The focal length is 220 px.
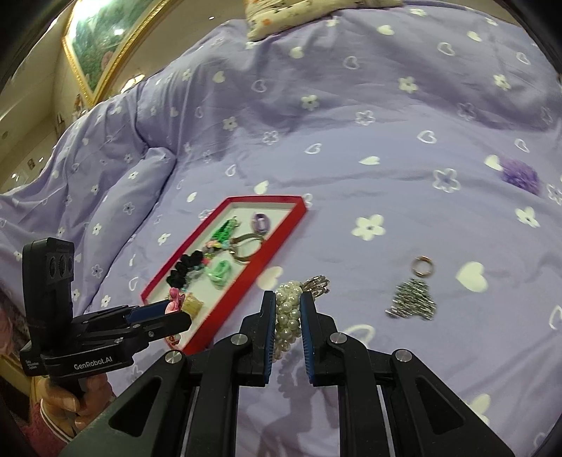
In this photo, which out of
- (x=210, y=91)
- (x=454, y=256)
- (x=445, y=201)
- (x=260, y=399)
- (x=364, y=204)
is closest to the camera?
(x=260, y=399)

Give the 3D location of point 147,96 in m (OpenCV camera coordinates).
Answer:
(-0.582, -0.609, 0.617)

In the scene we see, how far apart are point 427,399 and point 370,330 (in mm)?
140

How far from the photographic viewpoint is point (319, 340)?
0.077m

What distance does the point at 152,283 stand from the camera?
0.359 meters

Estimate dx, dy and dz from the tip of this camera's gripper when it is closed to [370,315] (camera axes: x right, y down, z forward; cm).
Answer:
(8.0, 3.5, 5.9)

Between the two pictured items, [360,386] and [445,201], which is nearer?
[360,386]

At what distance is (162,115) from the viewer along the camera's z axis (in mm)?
618

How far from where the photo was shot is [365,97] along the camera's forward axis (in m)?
0.393

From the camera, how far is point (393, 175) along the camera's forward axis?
296 millimetres

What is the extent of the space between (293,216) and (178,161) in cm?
66.1

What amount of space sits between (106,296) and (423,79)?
0.964 metres

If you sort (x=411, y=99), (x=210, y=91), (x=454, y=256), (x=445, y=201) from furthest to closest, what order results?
1. (x=210, y=91)
2. (x=411, y=99)
3. (x=445, y=201)
4. (x=454, y=256)

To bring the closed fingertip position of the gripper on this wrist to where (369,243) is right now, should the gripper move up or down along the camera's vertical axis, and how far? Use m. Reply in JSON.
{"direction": "up", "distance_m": 0.035}

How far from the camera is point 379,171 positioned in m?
0.316

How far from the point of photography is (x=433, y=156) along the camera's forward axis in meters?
0.287

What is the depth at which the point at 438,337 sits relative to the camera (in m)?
0.141

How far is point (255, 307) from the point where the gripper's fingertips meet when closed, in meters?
0.133

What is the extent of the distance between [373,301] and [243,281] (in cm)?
15.7

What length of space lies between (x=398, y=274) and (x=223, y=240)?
11.66 inches

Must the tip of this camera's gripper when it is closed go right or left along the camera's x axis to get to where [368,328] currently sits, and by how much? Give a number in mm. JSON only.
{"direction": "right", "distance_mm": 76}

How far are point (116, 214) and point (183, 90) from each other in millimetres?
473

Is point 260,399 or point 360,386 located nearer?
point 360,386

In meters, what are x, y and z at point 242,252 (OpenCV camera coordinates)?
(-0.070, 0.018, 0.343)

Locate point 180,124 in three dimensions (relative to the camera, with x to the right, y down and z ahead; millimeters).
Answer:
(-374, -414, 622)

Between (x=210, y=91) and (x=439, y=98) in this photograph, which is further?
(x=210, y=91)

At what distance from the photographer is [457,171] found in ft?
0.762
